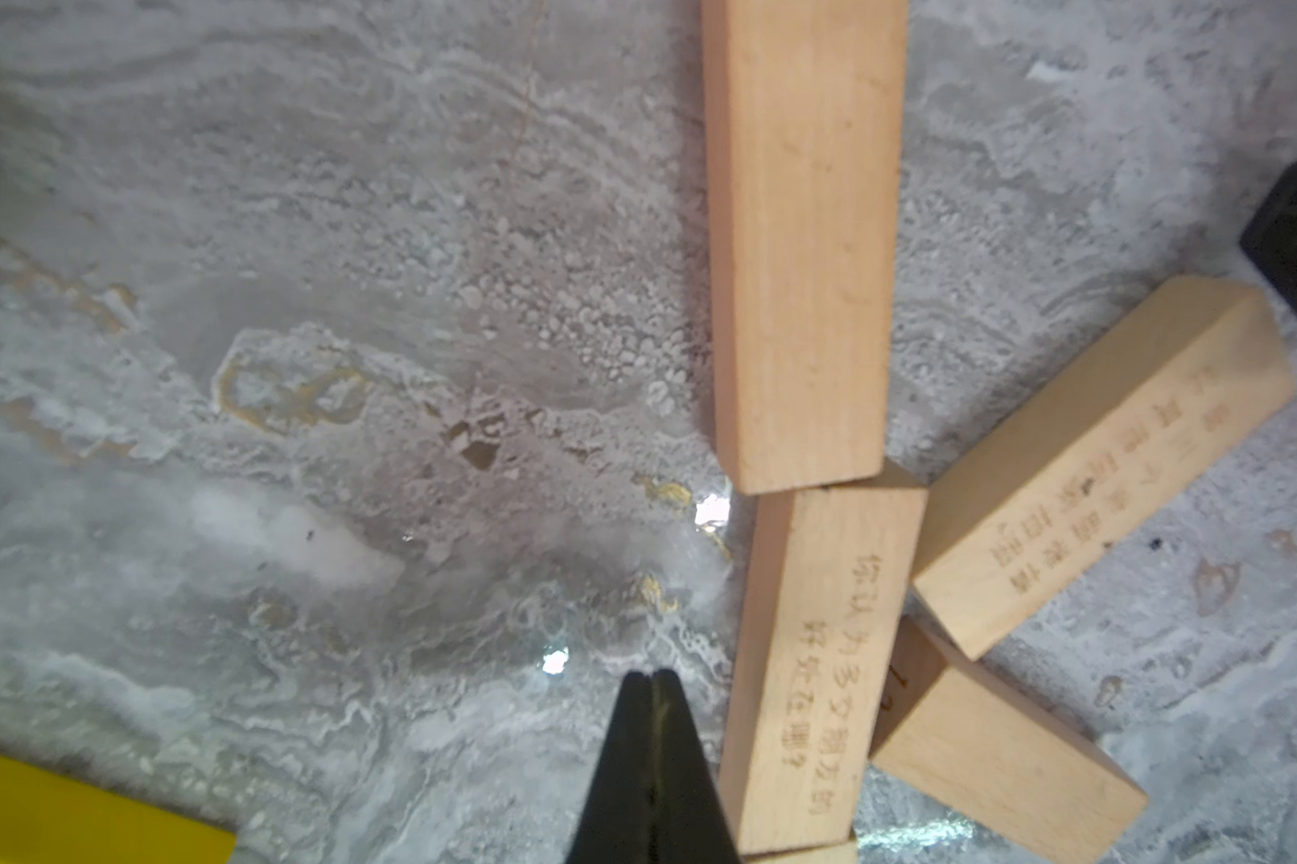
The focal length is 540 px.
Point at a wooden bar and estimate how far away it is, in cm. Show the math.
Pixel: (1164, 394)
Endpoints: (921, 598), (1268, 307)
Span in pixels = √((1268 − 921)² + (598 − 307)²) = 453 px
Real span ≈ 7.4 cm
Depth = focal length × real span / span in pixels = 540 × 7.4 / 453 = 8.8 cm
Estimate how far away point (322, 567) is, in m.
0.09
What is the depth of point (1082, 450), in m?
0.09
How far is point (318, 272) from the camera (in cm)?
8.0
